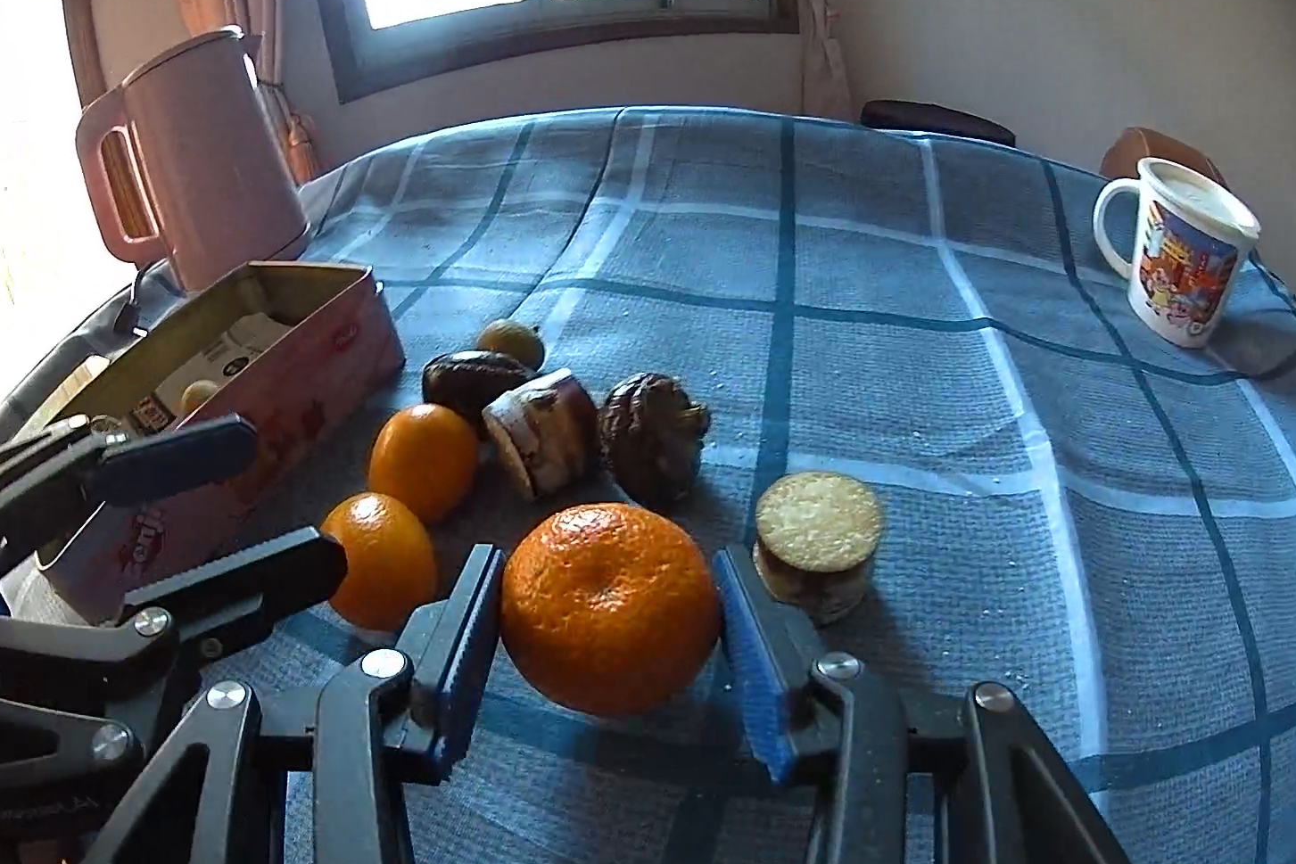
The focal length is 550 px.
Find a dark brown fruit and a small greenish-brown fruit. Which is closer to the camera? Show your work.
Dark brown fruit: at (651, 423), depth: about 15.5 cm
Small greenish-brown fruit: at (512, 339), depth: about 21.6 cm
Depths: 15.5 < 21.6
Closer to the camera: dark brown fruit
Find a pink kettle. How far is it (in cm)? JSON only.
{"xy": [215, 194], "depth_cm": 33.9}
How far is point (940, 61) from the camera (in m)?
1.583
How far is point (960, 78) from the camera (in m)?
1.563
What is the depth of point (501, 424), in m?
0.161
